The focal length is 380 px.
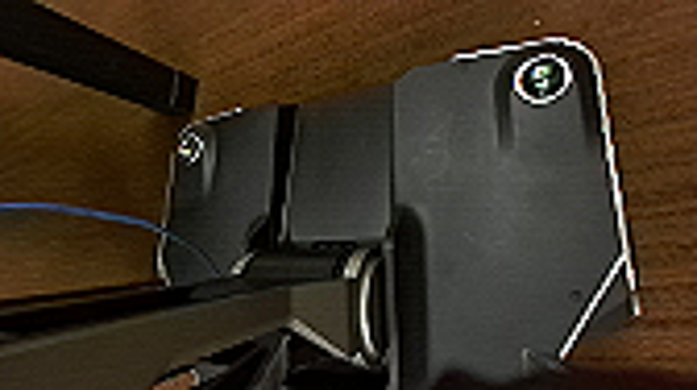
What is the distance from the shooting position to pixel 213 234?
603 mm

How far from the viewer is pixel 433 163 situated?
0.46 meters

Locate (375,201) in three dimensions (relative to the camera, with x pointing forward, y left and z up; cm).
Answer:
(51.7, -3.8, -0.9)

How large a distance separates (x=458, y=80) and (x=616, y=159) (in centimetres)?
19.8

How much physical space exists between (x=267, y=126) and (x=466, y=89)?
0.31m

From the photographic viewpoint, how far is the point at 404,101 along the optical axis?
1.631 ft

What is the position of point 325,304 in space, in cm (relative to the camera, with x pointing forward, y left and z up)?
(34.1, 2.0, -10.0)

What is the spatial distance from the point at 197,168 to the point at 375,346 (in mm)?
443

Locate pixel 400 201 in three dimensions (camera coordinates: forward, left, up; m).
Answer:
(0.463, -0.065, -0.008)

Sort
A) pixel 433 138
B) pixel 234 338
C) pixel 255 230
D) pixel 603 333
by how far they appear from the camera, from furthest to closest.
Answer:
pixel 255 230, pixel 433 138, pixel 603 333, pixel 234 338

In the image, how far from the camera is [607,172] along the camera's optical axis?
388mm

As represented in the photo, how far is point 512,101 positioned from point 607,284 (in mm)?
218

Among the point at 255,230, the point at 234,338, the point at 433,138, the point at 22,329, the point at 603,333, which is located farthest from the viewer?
the point at 255,230

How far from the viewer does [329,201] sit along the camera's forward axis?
55.7cm

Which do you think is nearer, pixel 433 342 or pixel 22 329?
pixel 22 329

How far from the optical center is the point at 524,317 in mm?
393

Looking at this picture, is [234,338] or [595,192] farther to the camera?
[595,192]

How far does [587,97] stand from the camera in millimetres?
407

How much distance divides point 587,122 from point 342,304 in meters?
0.32

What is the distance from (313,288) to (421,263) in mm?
156

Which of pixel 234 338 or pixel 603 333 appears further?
pixel 603 333

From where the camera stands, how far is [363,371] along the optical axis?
46.6 cm

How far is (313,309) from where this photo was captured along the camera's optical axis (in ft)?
1.08
